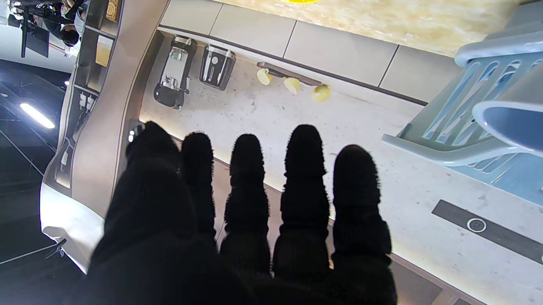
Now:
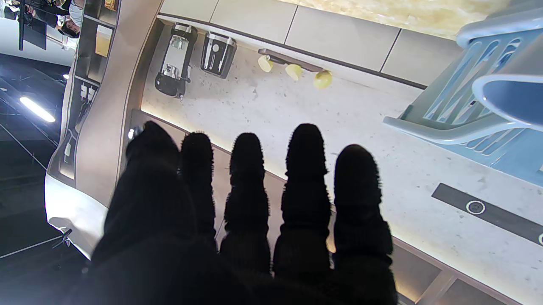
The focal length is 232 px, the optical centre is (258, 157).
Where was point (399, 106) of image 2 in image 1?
[398, 121]
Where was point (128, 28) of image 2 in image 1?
[128, 39]
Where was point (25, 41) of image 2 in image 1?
[28, 49]
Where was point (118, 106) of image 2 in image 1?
[116, 115]
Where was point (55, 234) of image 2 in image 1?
[49, 243]
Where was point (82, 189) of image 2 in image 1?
[77, 199]
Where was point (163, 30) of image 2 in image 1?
[163, 42]
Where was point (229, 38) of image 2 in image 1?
[228, 51]
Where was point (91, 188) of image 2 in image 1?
[87, 198]
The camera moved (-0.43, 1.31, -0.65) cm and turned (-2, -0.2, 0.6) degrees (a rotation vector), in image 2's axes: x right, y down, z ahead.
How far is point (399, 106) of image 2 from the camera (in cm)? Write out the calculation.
Same point in image 1: (398, 121)
Lens distortion: small
With the camera's turn undone = (398, 121) rotated by (2, 0.2, -0.6) degrees = (400, 111)
Shift in y = 111 - 106 = 5 px, too small to triangulate
Estimated depth ≈ 51.5 cm
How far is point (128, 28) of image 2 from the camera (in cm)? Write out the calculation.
Same point in image 1: (128, 39)
Lens distortion: small
With the camera's turn undone = (128, 39) rotated by (2, 0.2, -0.6) degrees = (125, 30)
Shift in x = 125 - 128 = -3 px, too small to triangulate
Estimated depth ≈ 81.8 cm
